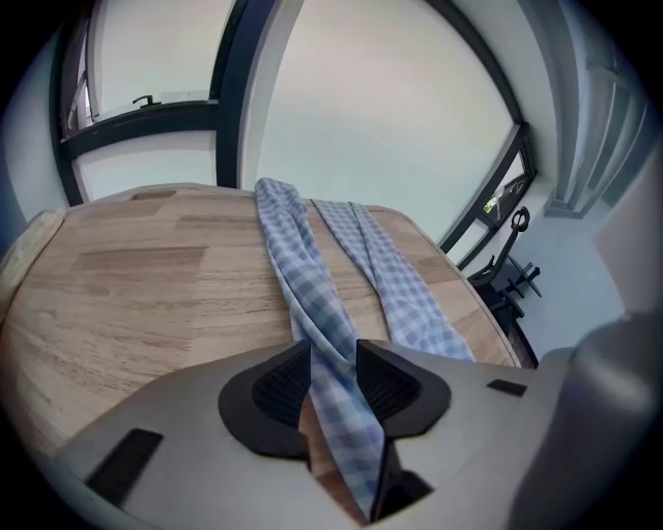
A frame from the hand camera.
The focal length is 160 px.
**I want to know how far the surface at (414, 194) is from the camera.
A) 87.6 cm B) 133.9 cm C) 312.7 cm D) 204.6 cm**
A

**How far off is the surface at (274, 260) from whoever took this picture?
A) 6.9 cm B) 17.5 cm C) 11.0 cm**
B

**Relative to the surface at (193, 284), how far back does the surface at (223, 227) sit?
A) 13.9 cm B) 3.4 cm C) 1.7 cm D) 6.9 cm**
D

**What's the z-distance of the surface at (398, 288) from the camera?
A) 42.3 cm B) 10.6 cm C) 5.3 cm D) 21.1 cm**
D

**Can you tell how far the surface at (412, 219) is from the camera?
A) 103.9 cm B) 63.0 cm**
A

